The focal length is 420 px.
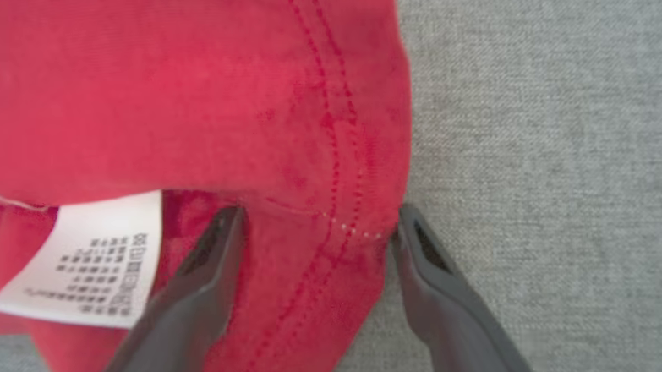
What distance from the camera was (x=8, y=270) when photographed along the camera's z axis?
0.102 m

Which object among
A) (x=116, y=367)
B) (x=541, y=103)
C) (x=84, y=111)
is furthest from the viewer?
(x=541, y=103)

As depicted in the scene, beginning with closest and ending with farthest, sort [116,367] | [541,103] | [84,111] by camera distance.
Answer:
[116,367], [84,111], [541,103]

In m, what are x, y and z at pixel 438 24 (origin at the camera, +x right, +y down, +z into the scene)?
(0.030, -0.046, 0.119)

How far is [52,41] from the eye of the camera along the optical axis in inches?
3.26

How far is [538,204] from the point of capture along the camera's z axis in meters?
0.103

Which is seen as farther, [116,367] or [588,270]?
[588,270]

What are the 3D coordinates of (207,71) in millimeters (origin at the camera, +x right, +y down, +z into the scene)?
(-25, -23, 85)

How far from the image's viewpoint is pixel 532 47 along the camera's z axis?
114mm

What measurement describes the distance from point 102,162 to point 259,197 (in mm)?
35

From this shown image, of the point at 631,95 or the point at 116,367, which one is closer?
the point at 116,367

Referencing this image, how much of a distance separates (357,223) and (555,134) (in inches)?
2.23

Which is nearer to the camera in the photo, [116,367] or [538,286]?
[116,367]

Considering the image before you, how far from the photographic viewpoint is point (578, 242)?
0.099 m

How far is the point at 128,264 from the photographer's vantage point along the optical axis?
0.298 feet

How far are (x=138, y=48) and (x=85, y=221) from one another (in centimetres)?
4.3

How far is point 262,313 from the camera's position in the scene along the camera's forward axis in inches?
3.92

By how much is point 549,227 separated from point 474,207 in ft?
0.060

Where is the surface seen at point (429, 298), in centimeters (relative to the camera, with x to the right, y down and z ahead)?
(1.9, 2.2, 8.0)

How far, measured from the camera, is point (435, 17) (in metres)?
0.119

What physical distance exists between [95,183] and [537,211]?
0.105 metres

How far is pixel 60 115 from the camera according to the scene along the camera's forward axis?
0.089m

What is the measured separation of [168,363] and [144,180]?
0.044 m
